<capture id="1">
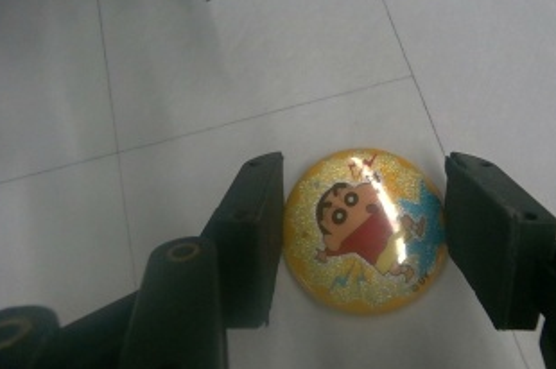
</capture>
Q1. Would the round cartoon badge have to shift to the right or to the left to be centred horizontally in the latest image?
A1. left

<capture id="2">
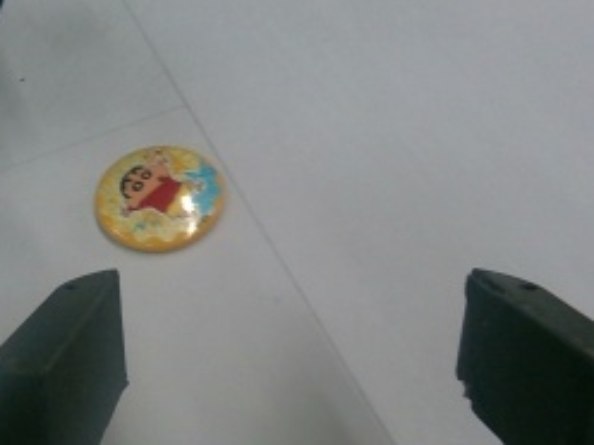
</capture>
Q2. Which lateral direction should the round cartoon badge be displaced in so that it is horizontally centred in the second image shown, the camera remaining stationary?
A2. right

